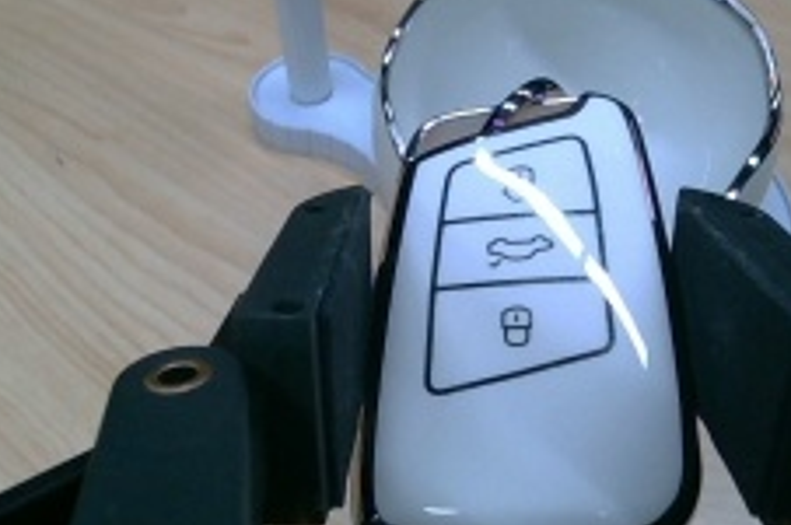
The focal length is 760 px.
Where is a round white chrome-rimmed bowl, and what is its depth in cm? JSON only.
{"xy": [586, 33], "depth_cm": 29.7}
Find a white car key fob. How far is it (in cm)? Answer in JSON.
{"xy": [530, 330], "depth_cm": 9.3}
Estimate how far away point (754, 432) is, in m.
0.08
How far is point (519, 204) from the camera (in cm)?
10.7
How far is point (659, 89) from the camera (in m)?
0.30
